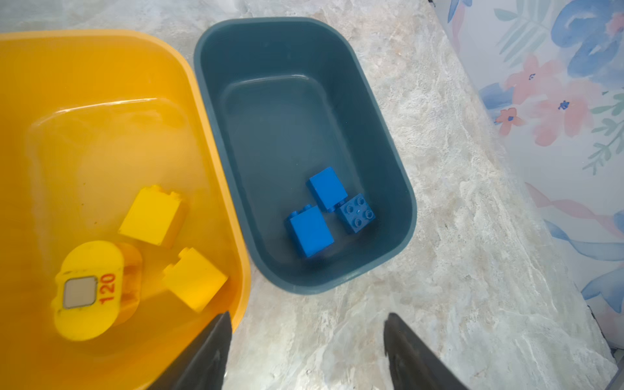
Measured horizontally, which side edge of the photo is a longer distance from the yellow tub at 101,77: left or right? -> right
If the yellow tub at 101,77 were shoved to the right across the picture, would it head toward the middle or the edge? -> the middle
